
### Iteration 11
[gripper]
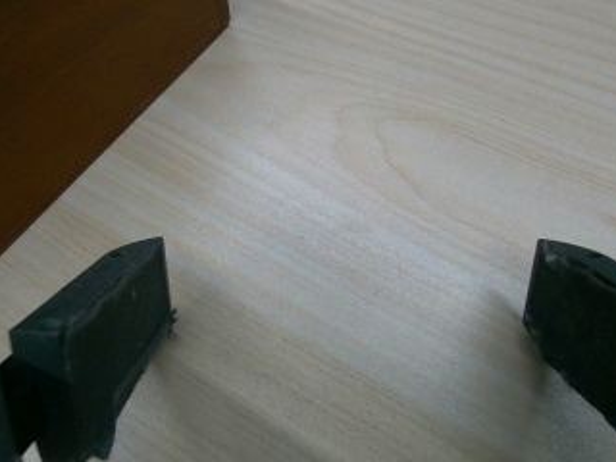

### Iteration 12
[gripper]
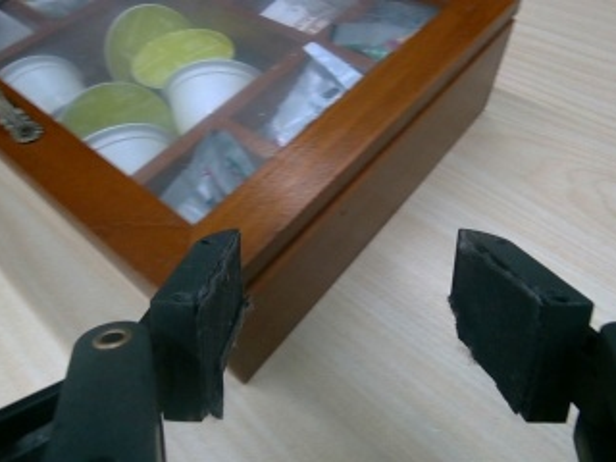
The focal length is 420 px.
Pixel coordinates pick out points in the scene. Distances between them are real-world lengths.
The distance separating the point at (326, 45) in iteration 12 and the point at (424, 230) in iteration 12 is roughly 9 cm.
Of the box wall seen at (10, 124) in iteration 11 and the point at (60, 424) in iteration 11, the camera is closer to the point at (60, 424) in iteration 11.
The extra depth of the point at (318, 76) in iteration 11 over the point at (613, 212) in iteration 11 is 3 cm.
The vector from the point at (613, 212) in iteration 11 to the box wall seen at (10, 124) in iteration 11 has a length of 15 cm.
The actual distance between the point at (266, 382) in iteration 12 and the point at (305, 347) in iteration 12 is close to 2 cm.
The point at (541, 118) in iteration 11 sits 13 cm from the camera.
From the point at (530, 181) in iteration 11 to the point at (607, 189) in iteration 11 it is 2 cm.
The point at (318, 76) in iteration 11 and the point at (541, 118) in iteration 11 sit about 7 cm from each other.
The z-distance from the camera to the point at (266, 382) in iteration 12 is 16 cm.
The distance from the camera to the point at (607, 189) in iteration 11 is 12 cm.
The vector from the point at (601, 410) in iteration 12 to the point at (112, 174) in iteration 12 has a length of 14 cm.
